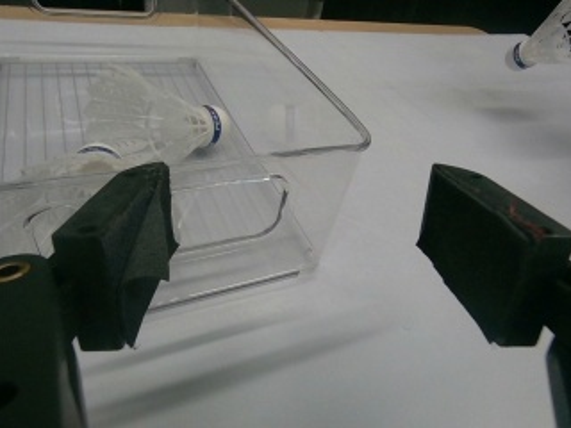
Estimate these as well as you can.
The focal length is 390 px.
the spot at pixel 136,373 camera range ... 14.6 cm
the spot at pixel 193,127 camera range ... 22.2 cm
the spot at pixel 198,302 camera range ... 17.3 cm
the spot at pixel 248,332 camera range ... 16.7 cm
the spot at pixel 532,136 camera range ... 37.8 cm
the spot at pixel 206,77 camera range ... 33.2 cm
